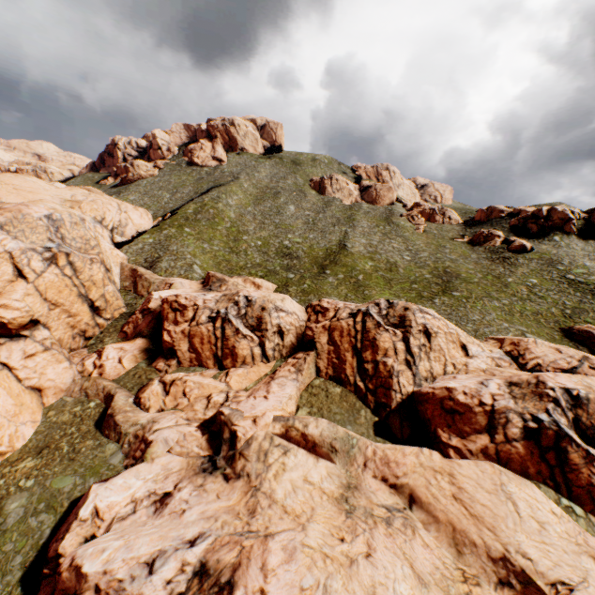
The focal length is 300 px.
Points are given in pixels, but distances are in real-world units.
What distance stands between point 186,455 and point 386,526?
15009 millimetres

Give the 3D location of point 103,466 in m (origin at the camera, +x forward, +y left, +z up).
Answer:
(23.22, 14.93, -13.04)

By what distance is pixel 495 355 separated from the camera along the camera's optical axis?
33.0m

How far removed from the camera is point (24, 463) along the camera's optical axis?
23.7 m

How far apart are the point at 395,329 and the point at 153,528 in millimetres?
25260

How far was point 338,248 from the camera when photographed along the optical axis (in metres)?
60.8

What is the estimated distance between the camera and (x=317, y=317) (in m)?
37.2

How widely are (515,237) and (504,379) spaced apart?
5049 cm

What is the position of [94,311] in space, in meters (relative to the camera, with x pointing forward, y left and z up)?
(37.69, 25.41, -1.67)

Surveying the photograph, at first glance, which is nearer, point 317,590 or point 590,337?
point 317,590

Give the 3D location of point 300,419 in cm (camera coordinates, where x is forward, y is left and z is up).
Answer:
(2440, -28, -993)

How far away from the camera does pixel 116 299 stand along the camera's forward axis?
135 ft

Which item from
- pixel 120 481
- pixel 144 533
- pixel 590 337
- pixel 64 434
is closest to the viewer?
pixel 144 533

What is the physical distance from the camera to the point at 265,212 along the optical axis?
7401cm

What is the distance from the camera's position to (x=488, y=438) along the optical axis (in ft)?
73.1

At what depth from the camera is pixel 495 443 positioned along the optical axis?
21970 mm

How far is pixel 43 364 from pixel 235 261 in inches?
1314

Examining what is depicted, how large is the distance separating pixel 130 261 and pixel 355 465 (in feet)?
157

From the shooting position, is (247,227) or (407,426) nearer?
(407,426)

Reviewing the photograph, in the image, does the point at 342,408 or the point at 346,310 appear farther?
the point at 346,310

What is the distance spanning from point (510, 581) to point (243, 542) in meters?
13.8

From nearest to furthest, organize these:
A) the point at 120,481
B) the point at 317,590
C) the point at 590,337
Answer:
1. the point at 317,590
2. the point at 120,481
3. the point at 590,337

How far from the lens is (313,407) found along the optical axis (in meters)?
28.2
